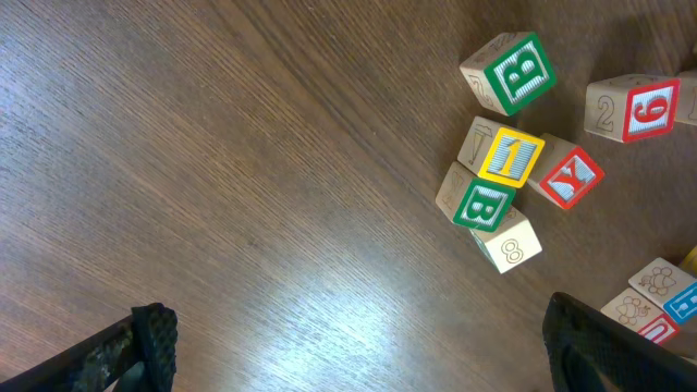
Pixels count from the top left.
After spinning the image a half circle, would the red cube at column 572, row 176 lie right or left of centre? Left.
Suppose the robot wants the yellow cube at column 511, row 155 dead centre in its view. Should it rotate the camera right or left? Right.
